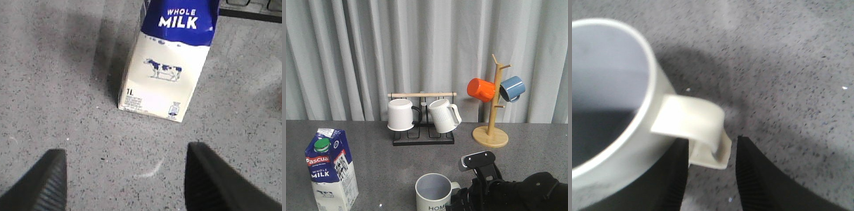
Question: Which has the lower depth value, the milk seen at 178,32 or the spot at 231,99?
Answer: milk seen at 178,32

Question: I'd like the distance from the camera to the spot at 268,13. Use centimetres. Round it. Leave out the unit.
Answer: 65

Question: I need to know if the spot at 59,120 is closer than 20 cm to the camera. Answer yes or no.
Answer: no

Question: depth from camera for the spot at 198,92
Use centimetres. Round it. Leave out the unit.
Answer: 44

